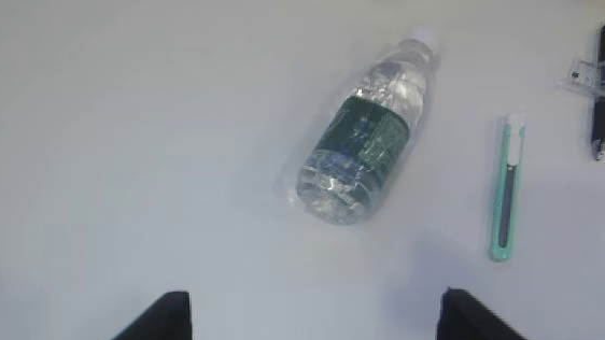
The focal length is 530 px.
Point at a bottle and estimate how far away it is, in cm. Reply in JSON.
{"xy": [345, 173], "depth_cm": 37.5}
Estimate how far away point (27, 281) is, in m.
0.407
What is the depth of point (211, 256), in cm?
41.0
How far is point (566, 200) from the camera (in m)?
0.420
